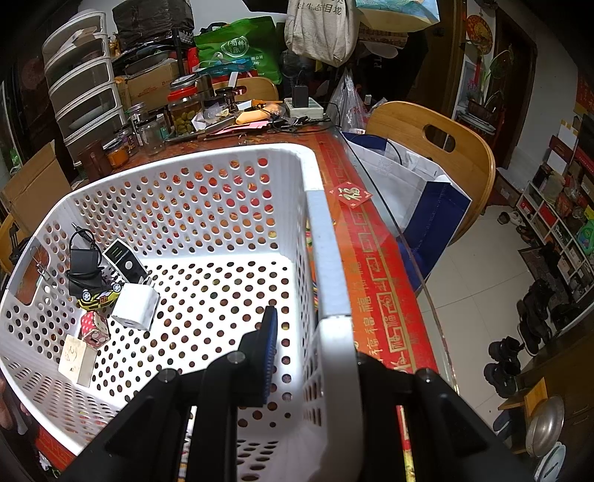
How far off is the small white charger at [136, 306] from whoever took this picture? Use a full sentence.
Looking through the camera, the small white charger at [136, 306] is about 16.9 cm away.
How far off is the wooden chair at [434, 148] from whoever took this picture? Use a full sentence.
Looking through the camera, the wooden chair at [434, 148] is about 42.4 cm away.
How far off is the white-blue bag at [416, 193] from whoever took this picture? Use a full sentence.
Looking through the camera, the white-blue bag at [416, 193] is about 40.3 cm away.
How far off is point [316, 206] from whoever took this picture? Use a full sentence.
Looking through the camera, point [316, 206] is about 10.5 cm away.
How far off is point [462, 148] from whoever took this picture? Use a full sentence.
Looking through the camera, point [462, 148] is about 35.6 cm away.
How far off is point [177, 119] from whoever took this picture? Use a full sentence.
Looking through the camera, point [177, 119] is about 49.7 cm away.
